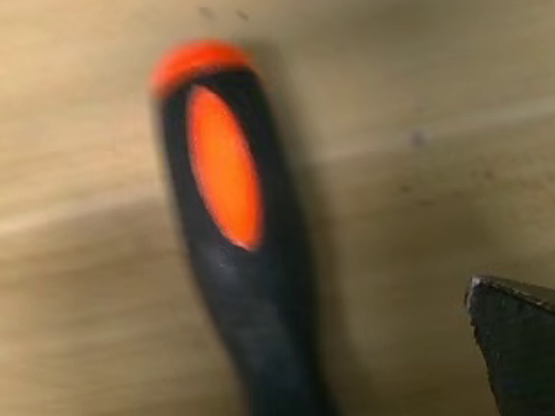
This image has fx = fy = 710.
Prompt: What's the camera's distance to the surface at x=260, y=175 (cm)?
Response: 14.1 centimeters

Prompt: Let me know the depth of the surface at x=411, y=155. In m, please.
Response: 0.165 meters

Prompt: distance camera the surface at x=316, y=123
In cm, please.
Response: 16.8 centimeters

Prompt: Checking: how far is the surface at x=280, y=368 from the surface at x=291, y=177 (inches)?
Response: 1.5 inches

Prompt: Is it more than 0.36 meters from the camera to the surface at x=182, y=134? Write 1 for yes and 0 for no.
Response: 0

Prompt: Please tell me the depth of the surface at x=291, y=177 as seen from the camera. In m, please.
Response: 0.147 meters

